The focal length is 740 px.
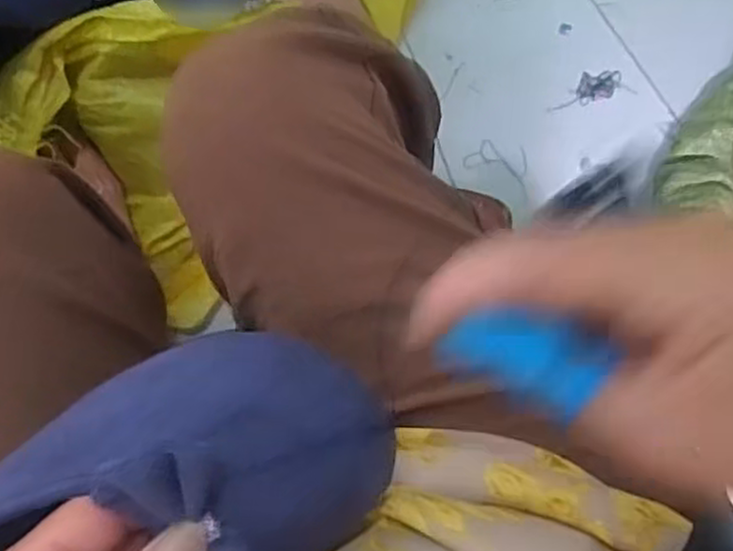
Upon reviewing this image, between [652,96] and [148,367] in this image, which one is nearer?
[148,367]

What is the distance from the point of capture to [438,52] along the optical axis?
0.777 meters

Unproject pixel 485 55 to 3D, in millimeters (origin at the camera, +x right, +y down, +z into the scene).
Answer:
(127, -233, 787)

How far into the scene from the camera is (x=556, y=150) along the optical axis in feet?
2.650

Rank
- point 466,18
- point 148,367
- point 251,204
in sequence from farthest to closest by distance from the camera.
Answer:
point 466,18
point 251,204
point 148,367

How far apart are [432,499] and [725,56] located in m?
0.698

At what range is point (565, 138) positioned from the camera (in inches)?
31.78

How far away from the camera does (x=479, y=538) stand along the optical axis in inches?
11.29

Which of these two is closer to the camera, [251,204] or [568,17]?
[251,204]

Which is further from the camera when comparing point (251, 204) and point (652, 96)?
point (652, 96)

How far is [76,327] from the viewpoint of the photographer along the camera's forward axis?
33.1 cm

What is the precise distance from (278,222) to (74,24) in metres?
0.410

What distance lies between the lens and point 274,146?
32.8 centimetres

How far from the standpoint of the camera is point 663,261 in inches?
6.87

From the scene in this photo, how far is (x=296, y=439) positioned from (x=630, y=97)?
0.668m

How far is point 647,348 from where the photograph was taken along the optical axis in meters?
0.181

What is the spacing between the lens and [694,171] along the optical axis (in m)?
0.780

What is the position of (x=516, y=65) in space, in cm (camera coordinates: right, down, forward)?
(16.1, -22.5, 79.4)

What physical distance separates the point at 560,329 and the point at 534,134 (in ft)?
2.143

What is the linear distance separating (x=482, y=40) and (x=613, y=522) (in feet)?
1.981

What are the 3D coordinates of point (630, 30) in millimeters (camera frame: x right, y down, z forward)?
(286, -264, 799)

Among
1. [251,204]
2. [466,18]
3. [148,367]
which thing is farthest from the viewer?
[466,18]

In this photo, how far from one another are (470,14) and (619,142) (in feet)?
0.692
